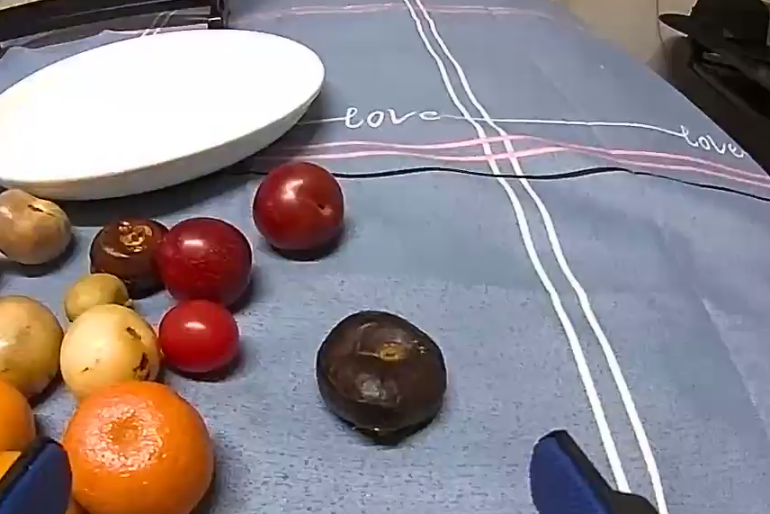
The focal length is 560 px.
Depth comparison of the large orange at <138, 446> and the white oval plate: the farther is the white oval plate.
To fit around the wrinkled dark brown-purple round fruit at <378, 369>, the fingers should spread 4.5 cm.
